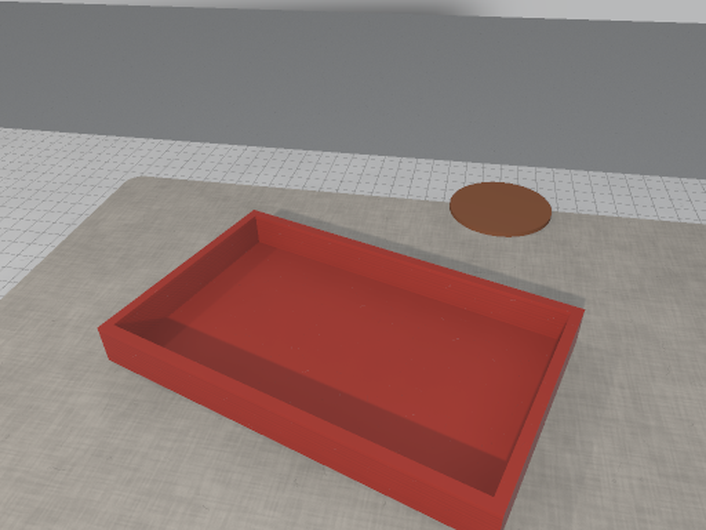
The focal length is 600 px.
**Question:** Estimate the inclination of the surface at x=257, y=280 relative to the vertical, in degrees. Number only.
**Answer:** 90

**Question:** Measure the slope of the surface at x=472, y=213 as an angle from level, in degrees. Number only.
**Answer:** 0

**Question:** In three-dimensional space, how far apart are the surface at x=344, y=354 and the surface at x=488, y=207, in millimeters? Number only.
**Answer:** 217

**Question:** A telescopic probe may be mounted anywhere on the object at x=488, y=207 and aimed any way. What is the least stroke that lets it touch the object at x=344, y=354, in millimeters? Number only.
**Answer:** 94

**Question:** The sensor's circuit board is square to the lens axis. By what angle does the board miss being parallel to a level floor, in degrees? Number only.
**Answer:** 54

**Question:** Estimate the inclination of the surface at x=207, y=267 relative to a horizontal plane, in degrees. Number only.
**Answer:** 90

